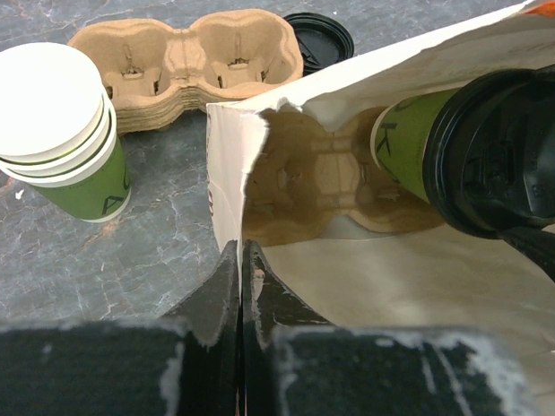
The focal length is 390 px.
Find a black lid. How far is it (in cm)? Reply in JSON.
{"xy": [515, 155], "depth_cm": 18.0}
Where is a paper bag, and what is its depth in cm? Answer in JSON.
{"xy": [372, 290], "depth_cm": 29.1}
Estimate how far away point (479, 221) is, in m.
0.18
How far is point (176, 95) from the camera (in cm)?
33.5
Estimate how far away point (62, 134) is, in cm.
23.4
